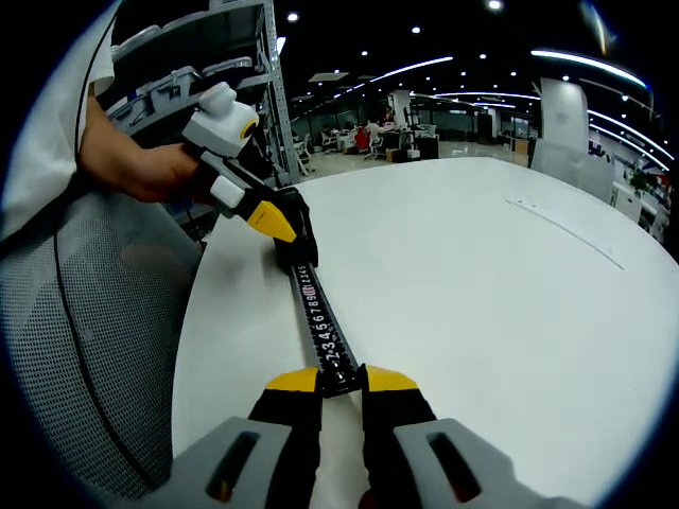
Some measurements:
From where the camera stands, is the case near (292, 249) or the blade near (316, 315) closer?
blade
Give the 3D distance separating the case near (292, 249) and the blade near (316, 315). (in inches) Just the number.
3.7
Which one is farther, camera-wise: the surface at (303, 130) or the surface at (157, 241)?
surface at (303, 130)
